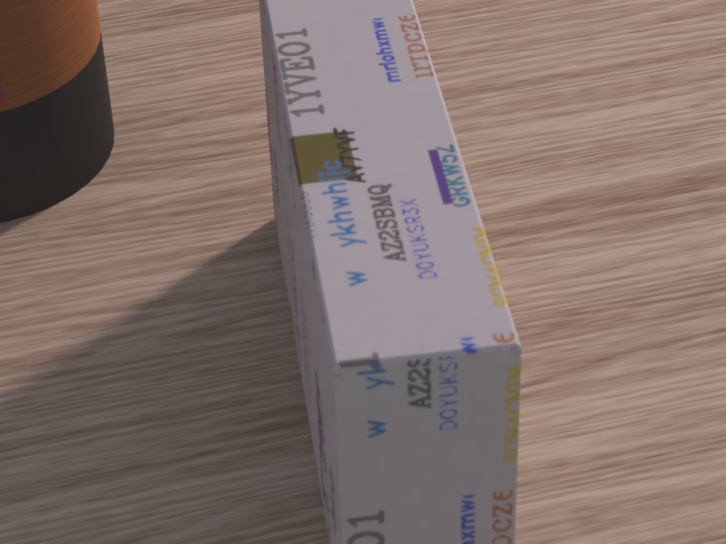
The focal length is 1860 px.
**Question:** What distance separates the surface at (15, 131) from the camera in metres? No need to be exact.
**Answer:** 0.56

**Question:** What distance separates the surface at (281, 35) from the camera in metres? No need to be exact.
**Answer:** 0.49

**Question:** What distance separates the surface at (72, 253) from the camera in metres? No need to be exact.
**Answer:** 0.57

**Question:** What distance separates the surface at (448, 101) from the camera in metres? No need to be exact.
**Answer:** 0.63

